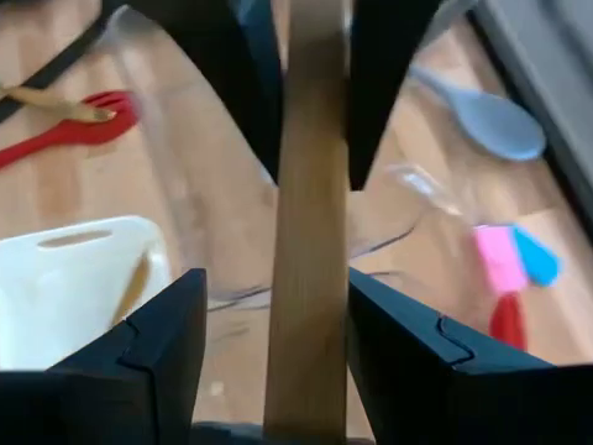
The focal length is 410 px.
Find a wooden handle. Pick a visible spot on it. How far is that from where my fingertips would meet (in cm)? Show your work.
Where the fingertips would meet: pixel (278, 288), depth ≈ 10.9 cm
Wooden handle: pixel (305, 385), depth ≈ 8.1 cm
Forward = object depth − fingertip depth = 8.1 − 10.9 = -2.8 cm
Right of the fingertips ≈ 0.3 cm
Down from the fingertips ≈ 1.5 cm
Straight-line distance = √(forward² + right² + down²) = √((-2.8)² + 0.3² + 1.5²) = 3.2 cm
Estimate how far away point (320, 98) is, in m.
0.10
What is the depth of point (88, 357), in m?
0.06
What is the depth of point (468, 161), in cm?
39.9
